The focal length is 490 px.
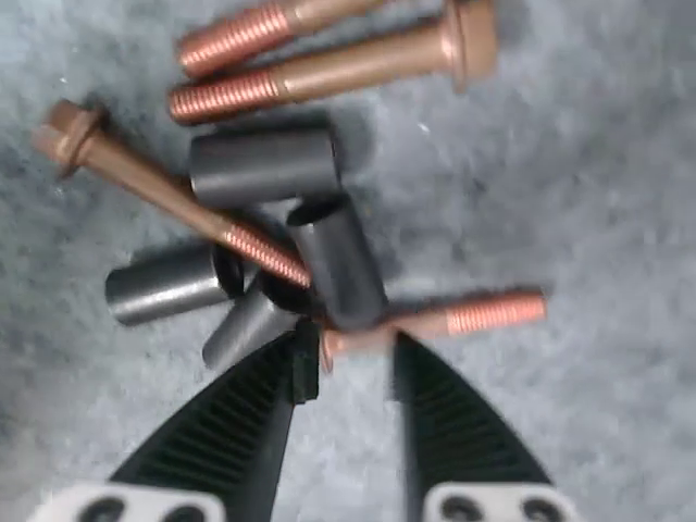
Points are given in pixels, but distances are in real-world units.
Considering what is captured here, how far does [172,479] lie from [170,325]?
8.6 centimetres

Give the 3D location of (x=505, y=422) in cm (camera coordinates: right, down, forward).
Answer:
(2.8, 3.1, 9.4)

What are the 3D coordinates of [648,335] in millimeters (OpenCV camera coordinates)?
(92, 24, 157)

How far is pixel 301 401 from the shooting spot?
117 mm

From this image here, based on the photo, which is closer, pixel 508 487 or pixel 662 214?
pixel 508 487

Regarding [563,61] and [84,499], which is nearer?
[84,499]

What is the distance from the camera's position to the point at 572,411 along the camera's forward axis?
0.176m

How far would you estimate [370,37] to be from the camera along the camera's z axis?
107 millimetres

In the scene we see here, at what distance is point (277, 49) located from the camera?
11.3cm

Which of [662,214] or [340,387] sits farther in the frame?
[340,387]

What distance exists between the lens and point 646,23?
0.111m

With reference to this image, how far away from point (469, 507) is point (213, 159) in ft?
0.287

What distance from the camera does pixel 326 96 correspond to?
0.368 feet

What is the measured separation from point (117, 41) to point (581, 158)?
0.382 feet

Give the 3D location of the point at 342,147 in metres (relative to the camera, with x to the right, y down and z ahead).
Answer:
(-0.004, -0.029, 0.126)

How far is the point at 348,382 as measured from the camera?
0.171 m

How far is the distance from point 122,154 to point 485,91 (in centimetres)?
8.8

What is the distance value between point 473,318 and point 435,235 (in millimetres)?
27

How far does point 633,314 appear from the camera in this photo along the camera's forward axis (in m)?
0.153

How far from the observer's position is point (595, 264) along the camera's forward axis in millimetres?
143

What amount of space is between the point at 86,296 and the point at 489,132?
0.129 meters

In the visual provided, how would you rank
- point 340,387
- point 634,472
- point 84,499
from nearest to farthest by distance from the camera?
point 84,499 < point 340,387 < point 634,472

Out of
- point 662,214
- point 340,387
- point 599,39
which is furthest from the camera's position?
point 340,387
